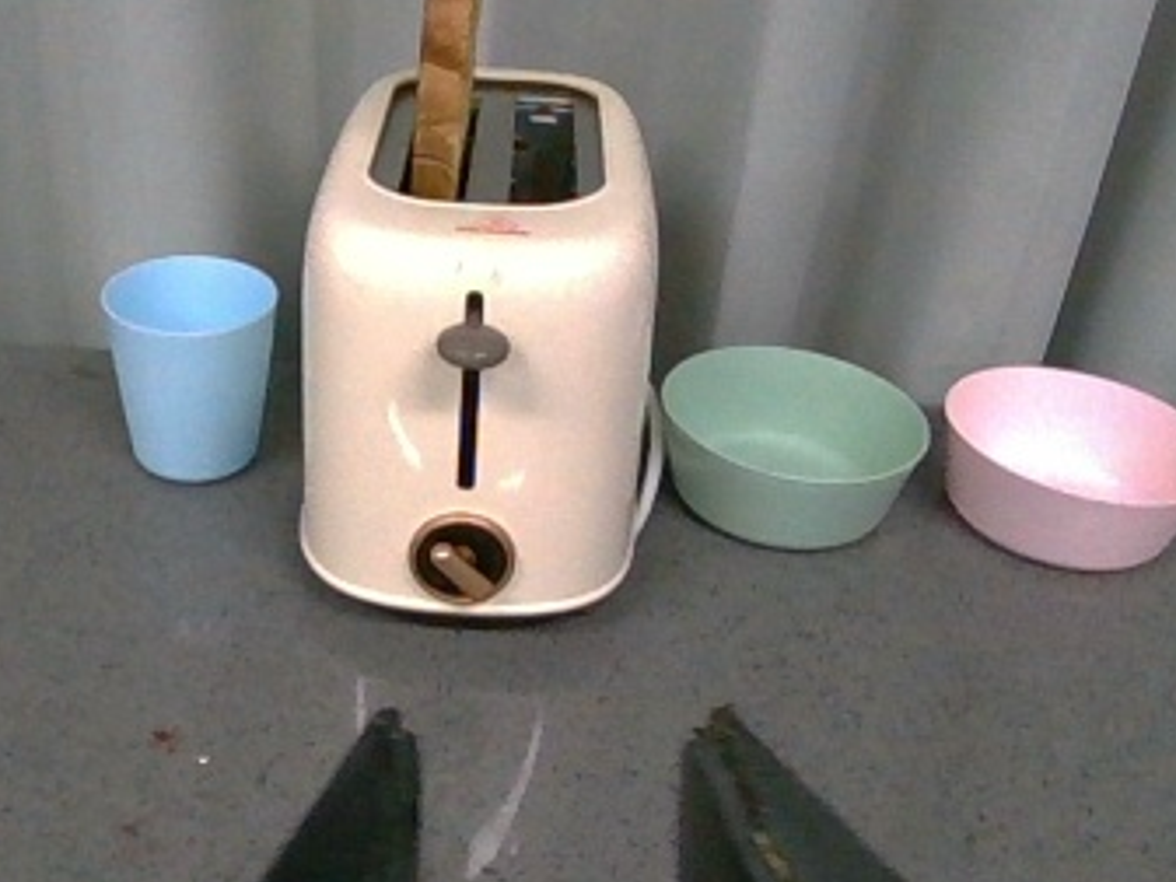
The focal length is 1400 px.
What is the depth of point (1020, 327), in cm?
70.8
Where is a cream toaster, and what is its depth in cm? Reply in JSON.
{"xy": [477, 323], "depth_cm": 46.9}
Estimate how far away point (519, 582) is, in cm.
53.2
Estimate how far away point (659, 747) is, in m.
0.512
